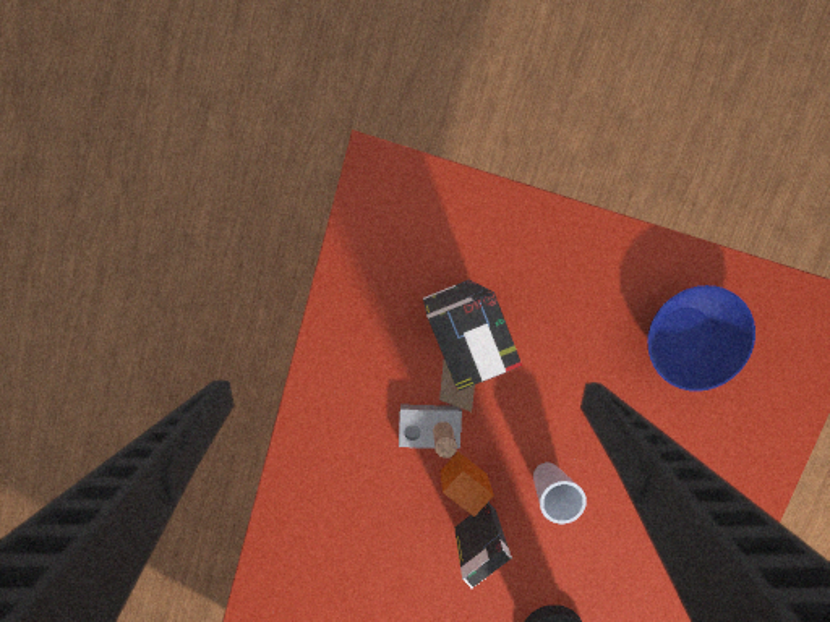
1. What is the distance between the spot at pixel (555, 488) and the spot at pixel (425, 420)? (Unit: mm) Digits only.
199
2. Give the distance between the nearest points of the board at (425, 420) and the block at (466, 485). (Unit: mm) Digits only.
11
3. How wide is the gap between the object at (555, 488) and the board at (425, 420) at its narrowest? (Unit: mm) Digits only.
106
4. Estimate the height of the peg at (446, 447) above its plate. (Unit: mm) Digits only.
45
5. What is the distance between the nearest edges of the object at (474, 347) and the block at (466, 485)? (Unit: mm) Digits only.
138
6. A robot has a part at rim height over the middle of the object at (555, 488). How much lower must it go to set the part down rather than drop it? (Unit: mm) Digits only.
58
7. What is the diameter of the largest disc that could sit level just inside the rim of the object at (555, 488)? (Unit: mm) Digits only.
47
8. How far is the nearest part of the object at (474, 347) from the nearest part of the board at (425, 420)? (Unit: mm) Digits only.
74
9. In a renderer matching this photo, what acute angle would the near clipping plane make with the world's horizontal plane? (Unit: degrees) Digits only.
8
